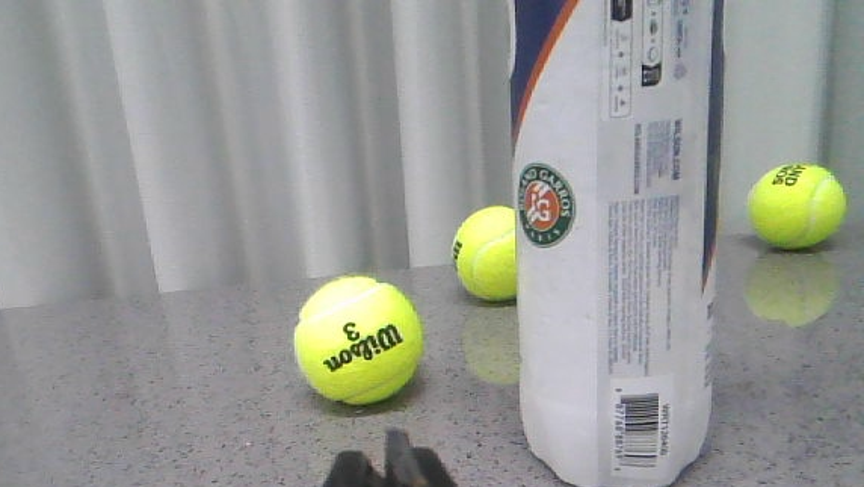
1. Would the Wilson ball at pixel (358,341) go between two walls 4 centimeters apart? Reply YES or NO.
NO.
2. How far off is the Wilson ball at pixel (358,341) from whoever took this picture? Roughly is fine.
37 centimeters or so.
